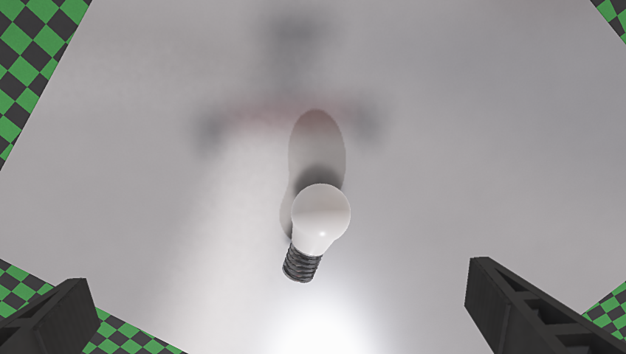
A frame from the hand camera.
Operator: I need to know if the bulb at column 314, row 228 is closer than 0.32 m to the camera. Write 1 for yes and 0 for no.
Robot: 1
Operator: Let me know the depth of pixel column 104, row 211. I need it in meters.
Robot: 0.175
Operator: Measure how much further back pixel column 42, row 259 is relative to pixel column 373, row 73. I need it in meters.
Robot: 0.027
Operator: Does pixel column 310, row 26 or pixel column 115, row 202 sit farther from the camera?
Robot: pixel column 115, row 202
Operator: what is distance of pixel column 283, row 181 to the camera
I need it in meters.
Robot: 0.173
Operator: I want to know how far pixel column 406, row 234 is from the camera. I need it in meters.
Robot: 0.187
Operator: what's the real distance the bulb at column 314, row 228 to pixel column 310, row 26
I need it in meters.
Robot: 0.086
